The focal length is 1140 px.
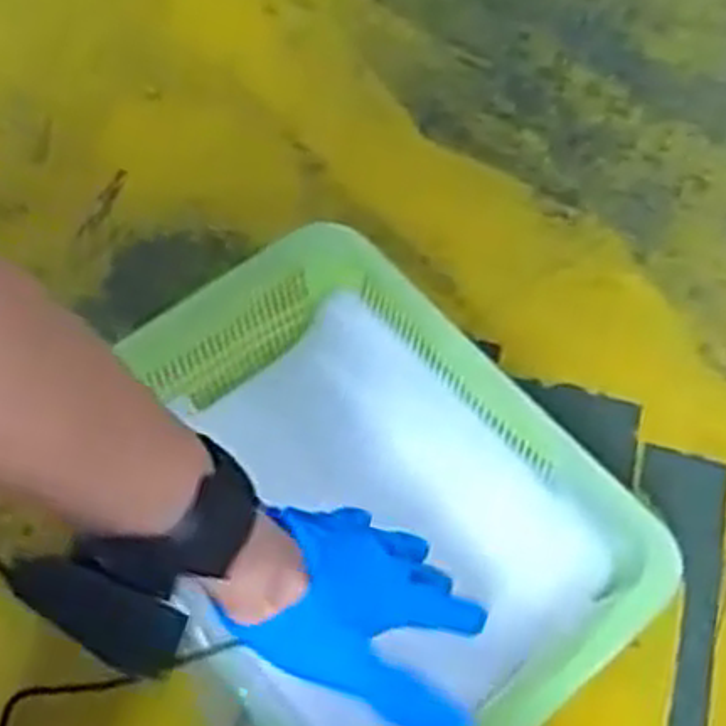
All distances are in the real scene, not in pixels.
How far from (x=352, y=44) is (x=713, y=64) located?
0.957 ft

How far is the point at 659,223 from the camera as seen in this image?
2.709 feet

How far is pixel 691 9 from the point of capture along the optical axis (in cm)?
92.6

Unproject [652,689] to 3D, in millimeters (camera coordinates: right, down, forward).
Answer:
(169, 191, 670)

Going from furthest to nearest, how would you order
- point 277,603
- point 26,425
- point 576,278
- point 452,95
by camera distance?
point 452,95
point 576,278
point 277,603
point 26,425

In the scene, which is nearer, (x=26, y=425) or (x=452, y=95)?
(x=26, y=425)

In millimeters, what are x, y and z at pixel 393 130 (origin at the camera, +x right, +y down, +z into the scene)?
(23, -180, 874)

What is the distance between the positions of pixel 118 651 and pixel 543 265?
46.4 centimetres

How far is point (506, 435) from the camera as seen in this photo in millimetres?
677

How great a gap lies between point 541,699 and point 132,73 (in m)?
0.577

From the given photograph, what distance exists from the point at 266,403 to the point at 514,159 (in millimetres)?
294

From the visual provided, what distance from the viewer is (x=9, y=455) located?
0.381 metres

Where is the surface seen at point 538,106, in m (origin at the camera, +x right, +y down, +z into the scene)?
(0.137, -0.201, 0.886)

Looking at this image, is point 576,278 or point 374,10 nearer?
point 576,278

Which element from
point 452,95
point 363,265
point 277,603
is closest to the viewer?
point 277,603

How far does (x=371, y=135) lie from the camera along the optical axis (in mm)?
871

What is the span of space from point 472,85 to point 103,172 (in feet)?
0.968

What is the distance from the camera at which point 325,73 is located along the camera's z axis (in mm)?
896

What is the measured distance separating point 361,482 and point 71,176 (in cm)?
33.6

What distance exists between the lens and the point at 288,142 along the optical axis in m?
0.868

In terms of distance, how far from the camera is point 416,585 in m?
0.555

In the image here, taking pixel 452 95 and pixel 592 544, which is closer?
pixel 592 544

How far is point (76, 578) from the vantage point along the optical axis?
44.1 centimetres
